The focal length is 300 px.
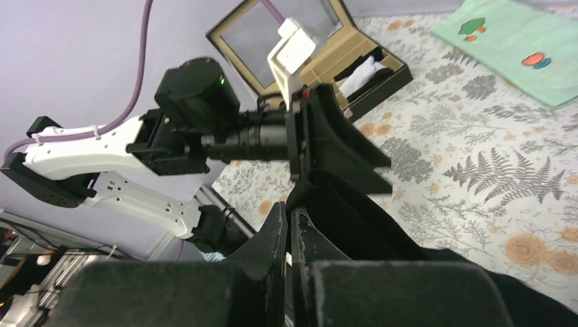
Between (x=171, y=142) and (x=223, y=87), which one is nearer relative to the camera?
(x=223, y=87)

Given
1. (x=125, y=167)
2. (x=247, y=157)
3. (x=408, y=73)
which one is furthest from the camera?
(x=408, y=73)

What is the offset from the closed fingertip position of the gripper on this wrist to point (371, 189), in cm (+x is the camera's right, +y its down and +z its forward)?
(7.8, 0.3, 13.6)

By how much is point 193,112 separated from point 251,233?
1.566 feet

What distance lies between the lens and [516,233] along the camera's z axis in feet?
1.342

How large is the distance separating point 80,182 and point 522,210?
0.664 meters

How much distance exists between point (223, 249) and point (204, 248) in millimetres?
46

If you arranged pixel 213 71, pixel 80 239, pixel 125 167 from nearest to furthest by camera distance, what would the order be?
pixel 213 71, pixel 125 167, pixel 80 239

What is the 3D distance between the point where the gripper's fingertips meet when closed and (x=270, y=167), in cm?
64.5

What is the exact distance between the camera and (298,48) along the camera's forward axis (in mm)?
269

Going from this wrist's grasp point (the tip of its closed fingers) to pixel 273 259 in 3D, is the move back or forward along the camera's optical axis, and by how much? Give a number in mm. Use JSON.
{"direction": "back", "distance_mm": 75}

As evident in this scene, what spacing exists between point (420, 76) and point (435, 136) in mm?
177

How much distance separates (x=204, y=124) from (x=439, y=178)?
0.416 metres

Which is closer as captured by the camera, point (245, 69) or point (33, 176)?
point (33, 176)

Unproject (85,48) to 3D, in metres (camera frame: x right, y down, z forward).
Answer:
(-0.458, -0.262, 0.646)

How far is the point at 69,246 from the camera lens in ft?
2.411

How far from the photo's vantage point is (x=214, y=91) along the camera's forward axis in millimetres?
263

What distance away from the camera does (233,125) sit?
1.011 ft

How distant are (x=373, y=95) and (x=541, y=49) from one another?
303 millimetres

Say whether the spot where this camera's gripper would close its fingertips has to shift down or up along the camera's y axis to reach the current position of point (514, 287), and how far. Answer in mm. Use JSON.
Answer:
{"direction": "down", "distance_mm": 136}

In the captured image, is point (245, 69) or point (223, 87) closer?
point (223, 87)

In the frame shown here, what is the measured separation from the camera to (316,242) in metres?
0.088

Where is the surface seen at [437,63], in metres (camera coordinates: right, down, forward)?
(0.323, -0.229, 0.648)

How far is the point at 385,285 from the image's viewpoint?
0.106ft

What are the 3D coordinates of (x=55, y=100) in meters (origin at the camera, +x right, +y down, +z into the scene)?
(-0.522, -0.147, 0.643)

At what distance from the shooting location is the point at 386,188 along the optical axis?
0.923 feet

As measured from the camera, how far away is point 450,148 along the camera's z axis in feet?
1.734
